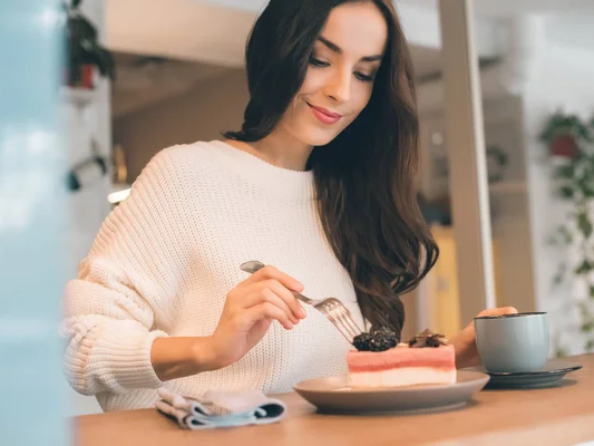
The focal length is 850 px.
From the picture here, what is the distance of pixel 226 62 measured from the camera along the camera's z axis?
16.4ft

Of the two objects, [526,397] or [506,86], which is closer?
[526,397]

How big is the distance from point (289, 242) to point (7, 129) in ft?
4.23

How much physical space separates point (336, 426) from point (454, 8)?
2997 millimetres

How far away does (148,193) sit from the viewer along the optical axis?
1529mm

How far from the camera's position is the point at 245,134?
1.74m

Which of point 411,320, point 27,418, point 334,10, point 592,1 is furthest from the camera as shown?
point 411,320

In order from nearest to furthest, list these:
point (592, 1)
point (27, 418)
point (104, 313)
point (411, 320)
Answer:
point (27, 418)
point (104, 313)
point (592, 1)
point (411, 320)

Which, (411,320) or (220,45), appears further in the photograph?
(411,320)

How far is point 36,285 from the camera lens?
37cm

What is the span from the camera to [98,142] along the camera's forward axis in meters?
3.47

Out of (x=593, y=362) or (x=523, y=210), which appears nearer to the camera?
(x=593, y=362)

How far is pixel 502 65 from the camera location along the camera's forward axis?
14.2 feet

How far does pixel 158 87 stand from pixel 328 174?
4672 mm

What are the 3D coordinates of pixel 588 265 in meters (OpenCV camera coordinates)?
(1.45, 0.21, 4.21)

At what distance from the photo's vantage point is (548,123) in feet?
14.2

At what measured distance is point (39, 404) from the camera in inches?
14.7

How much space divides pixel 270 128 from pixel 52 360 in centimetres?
133

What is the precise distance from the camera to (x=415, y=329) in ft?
18.4

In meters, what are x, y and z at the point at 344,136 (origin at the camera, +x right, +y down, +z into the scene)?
(0.10, -0.19, 1.83)

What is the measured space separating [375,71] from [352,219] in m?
0.31

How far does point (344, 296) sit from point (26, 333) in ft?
4.31

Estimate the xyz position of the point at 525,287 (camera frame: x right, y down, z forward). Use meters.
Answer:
(1.14, 0.32, 4.23)
